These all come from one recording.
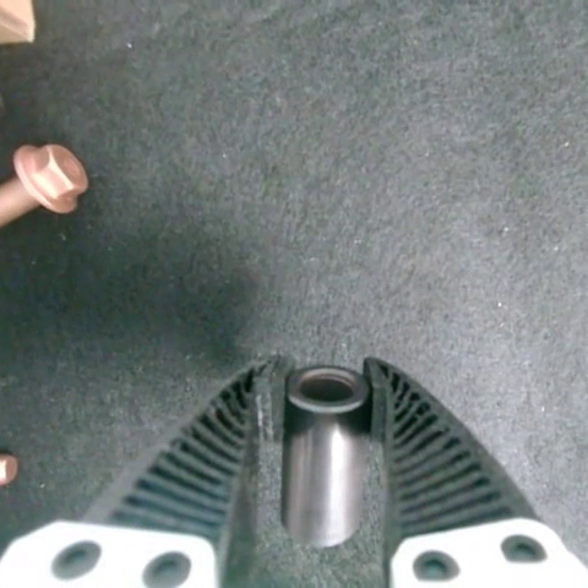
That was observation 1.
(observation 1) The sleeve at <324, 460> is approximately 1.8 cm in width.
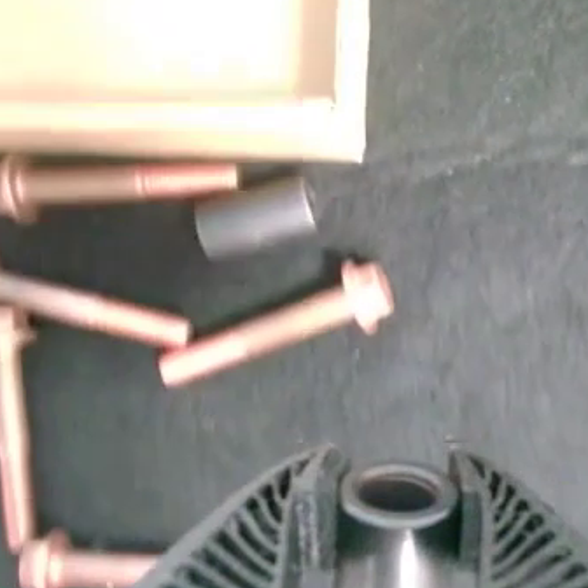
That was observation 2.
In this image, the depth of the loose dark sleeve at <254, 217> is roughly 24.0 cm.
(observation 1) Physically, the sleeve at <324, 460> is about 4.0 cm in length.
